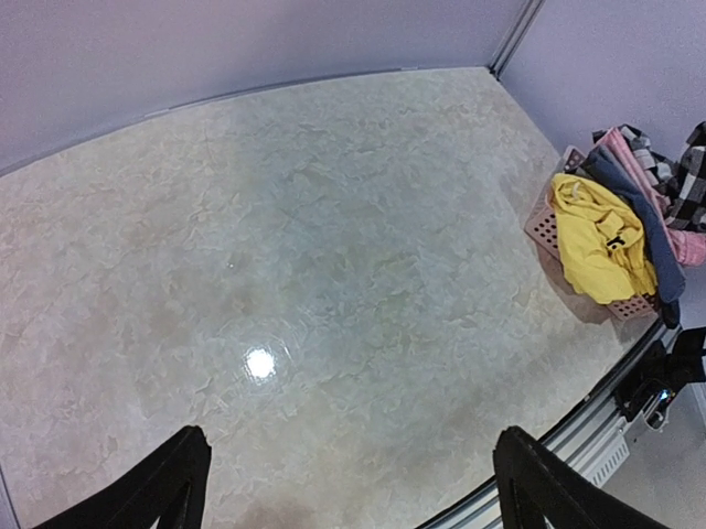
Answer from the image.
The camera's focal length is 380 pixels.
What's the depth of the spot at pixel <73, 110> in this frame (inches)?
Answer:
Around 18.0 in.
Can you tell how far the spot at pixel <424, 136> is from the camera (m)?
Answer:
Around 0.638 m.
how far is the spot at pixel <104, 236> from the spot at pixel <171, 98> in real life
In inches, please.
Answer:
Around 10.6 in.
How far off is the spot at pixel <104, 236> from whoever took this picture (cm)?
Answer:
Around 44.0 cm.
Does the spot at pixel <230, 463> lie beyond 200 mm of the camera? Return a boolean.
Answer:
True
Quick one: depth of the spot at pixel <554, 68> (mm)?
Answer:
Around 708 mm.
